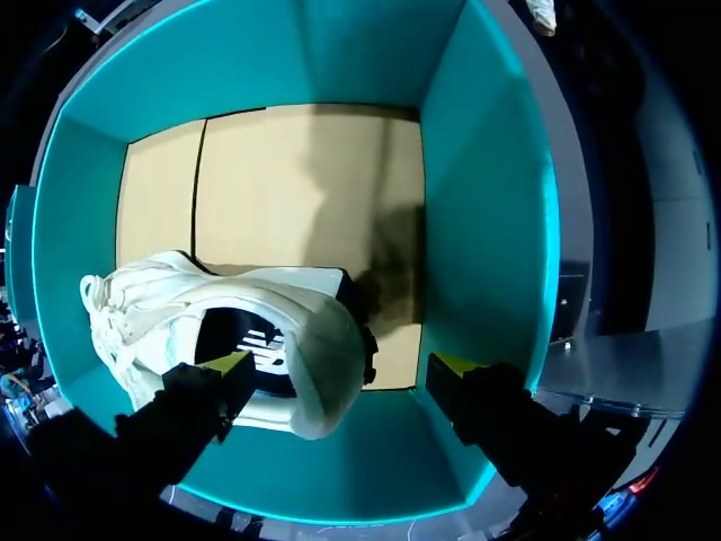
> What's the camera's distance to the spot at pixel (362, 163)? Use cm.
19.0 cm
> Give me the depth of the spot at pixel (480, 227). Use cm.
10.9 cm
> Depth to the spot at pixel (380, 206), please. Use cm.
19.4 cm
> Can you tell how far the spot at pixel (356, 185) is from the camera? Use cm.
19.1 cm
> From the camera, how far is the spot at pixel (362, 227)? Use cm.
19.5 cm
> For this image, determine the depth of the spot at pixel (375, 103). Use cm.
17.9 cm
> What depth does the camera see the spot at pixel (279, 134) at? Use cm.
18.4 cm
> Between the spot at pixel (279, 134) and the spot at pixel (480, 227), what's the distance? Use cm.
18.2 cm
